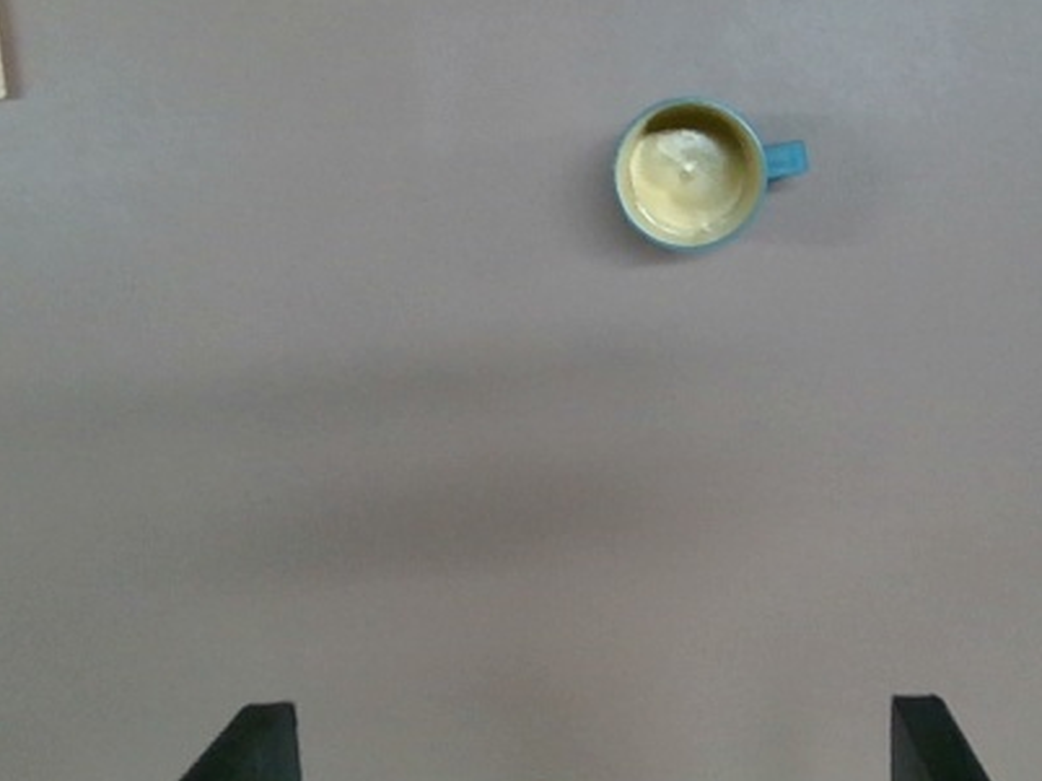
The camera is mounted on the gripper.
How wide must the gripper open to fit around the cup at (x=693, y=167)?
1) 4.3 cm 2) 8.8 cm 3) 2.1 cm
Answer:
2
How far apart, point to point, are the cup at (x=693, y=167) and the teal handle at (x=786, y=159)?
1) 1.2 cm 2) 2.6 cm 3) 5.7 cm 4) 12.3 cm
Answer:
3
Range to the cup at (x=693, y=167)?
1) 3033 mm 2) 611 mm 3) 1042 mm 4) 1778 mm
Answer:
2
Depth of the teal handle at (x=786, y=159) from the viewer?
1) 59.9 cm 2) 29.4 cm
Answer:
1
